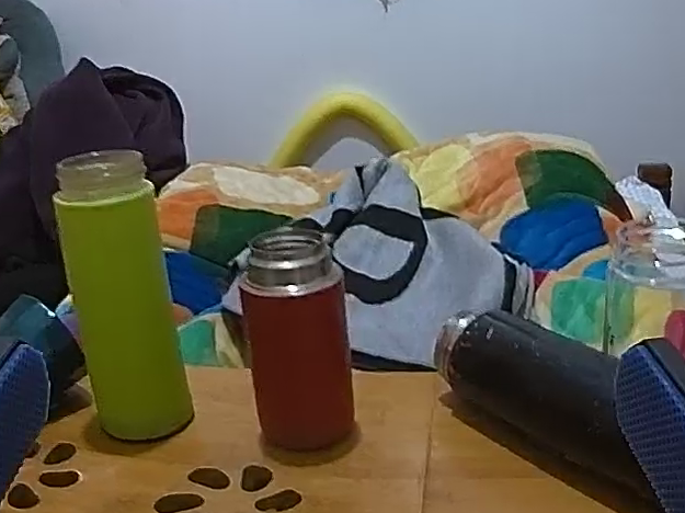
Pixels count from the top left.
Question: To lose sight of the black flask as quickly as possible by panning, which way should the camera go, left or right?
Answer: left

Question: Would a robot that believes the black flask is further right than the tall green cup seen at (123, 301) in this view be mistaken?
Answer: no

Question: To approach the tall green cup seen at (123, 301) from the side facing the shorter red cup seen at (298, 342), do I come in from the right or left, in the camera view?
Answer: right

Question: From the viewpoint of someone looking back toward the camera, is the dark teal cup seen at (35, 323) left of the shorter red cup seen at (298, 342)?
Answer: no

